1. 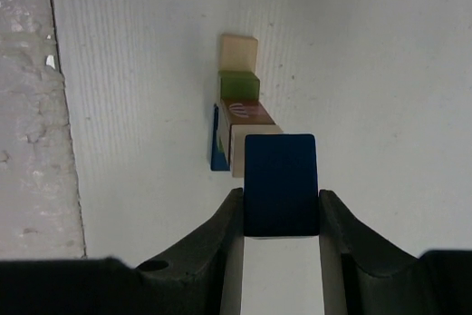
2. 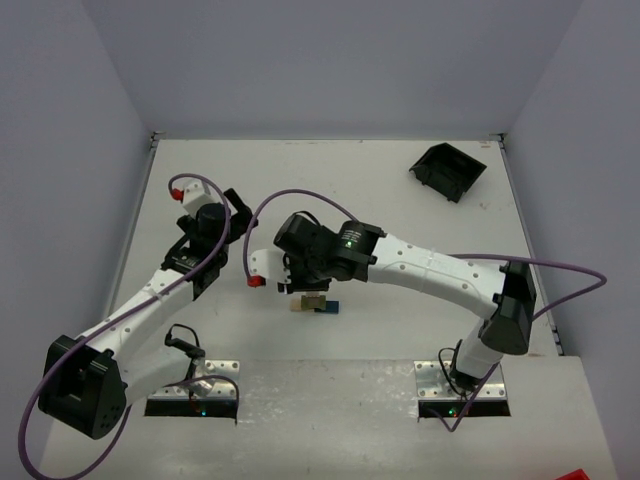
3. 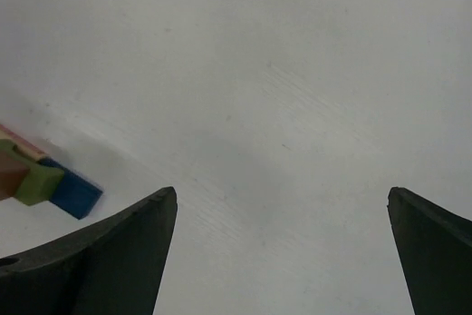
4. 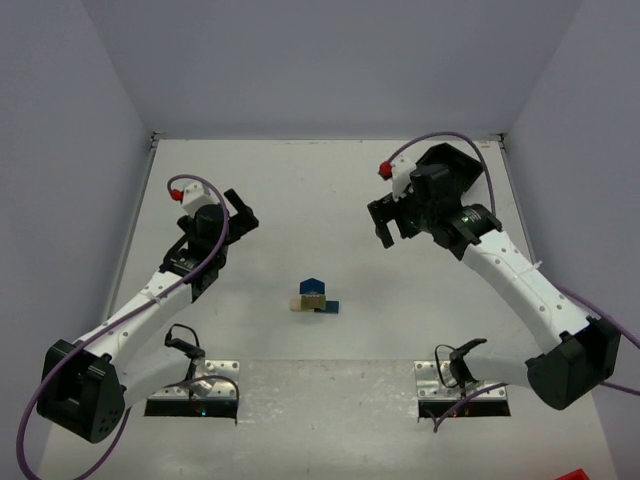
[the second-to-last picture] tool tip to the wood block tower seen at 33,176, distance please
about 25cm
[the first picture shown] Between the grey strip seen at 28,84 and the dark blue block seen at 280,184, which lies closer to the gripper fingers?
the dark blue block
